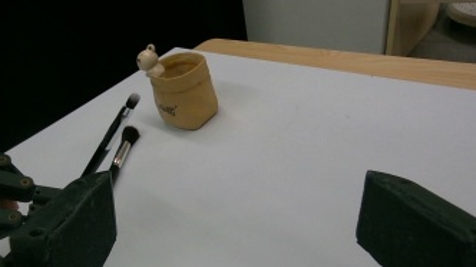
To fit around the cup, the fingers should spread 0.074m.
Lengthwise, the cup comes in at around 0.105m.
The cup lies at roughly 0.369m from the camera.
